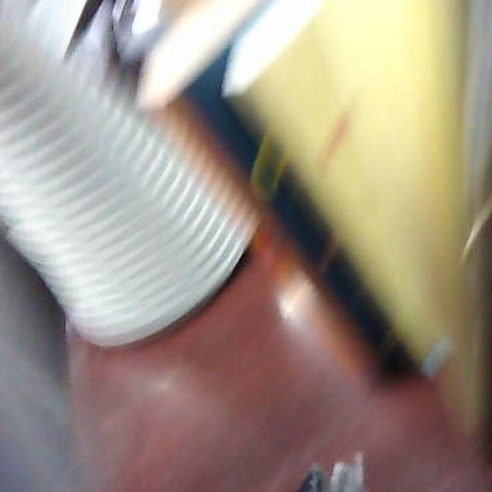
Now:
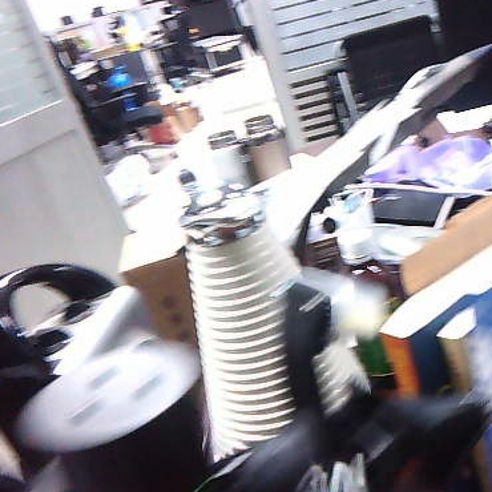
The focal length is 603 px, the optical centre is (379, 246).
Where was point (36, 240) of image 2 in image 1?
out of view
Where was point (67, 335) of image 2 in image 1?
out of view
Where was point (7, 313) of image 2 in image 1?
out of view
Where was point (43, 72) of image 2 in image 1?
out of view
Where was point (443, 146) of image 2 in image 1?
out of view
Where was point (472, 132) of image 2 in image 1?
out of view
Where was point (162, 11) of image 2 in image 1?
out of view
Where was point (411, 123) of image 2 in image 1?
out of view
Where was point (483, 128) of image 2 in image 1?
out of view
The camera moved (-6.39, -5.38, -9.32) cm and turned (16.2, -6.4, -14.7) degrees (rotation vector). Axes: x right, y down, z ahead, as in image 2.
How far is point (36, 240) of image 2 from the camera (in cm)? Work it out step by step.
In image 1: out of view, so can't triangulate
Depth ≈ 198.8 cm
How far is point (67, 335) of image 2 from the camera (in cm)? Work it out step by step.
In image 1: out of view, so can't triangulate
Depth ≈ 54.6 cm
